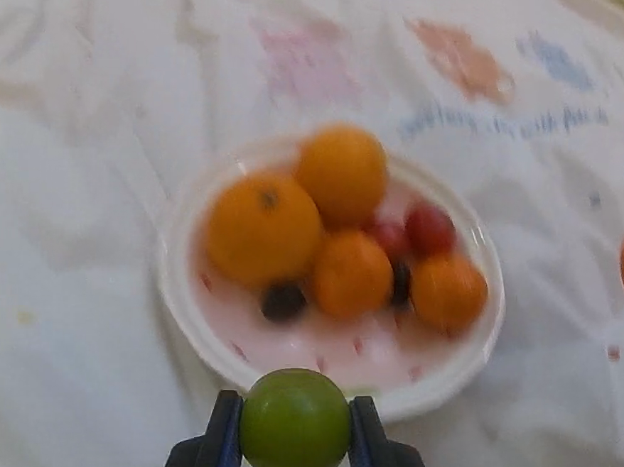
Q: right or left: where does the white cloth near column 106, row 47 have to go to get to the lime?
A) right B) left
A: A) right
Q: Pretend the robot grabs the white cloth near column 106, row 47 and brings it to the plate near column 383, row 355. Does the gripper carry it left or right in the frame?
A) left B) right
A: B) right
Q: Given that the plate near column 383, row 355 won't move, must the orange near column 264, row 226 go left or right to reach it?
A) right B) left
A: A) right
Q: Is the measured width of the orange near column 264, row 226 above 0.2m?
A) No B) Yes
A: A) No
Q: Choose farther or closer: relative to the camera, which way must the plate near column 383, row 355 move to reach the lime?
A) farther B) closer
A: B) closer
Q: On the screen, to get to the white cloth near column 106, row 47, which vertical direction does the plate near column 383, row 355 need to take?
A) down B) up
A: B) up
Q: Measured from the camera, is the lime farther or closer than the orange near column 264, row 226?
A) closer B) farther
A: A) closer
